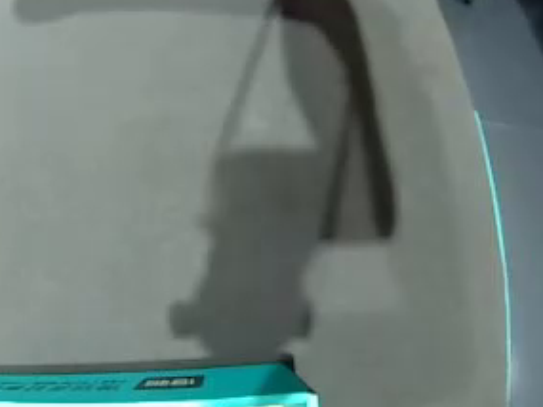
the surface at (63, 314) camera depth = 371 millimeters
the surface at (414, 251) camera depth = 427 millimeters
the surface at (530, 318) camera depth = 1299 millimeters
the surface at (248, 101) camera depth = 450 millimeters
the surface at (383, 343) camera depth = 399 millimeters
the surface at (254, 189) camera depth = 425 millimeters
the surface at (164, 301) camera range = 386 millimeters
